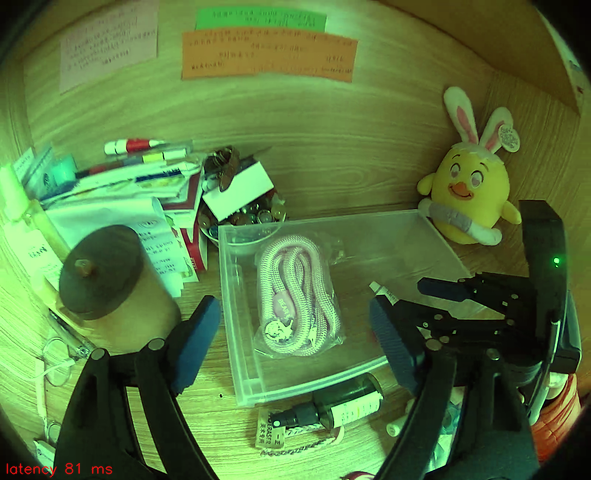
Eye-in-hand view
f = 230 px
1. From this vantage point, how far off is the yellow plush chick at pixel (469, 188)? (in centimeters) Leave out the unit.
27.6
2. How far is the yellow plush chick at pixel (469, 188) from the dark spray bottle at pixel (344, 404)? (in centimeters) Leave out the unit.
34.6
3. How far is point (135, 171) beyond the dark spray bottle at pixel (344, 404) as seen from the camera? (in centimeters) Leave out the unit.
2.2
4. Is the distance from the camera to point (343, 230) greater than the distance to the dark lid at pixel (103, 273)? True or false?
True
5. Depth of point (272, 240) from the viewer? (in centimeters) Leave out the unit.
23.6
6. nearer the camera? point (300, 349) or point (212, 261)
point (300, 349)
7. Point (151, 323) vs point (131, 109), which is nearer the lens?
point (151, 323)
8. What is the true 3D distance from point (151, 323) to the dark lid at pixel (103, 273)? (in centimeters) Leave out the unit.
5.9
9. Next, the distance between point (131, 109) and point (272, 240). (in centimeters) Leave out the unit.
23.7
